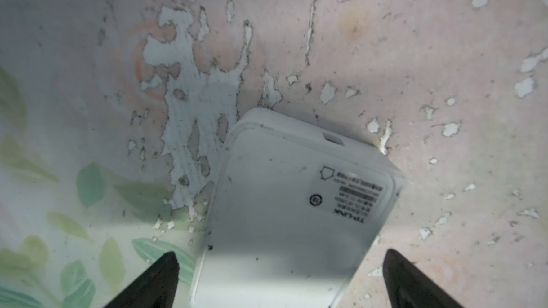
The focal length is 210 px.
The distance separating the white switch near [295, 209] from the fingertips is 2.5 cm.
